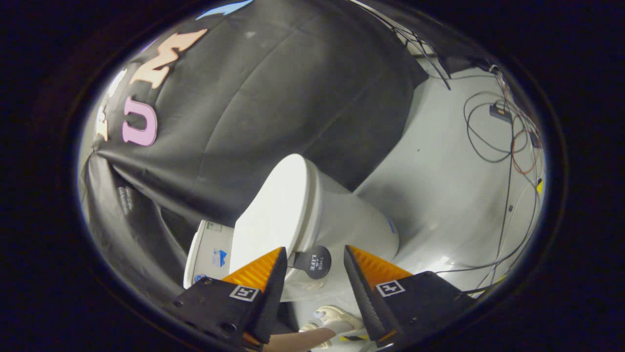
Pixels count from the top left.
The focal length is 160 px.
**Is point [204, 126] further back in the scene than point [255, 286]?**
Yes

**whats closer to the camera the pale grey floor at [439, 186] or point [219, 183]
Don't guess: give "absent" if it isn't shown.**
The pale grey floor at [439, 186]

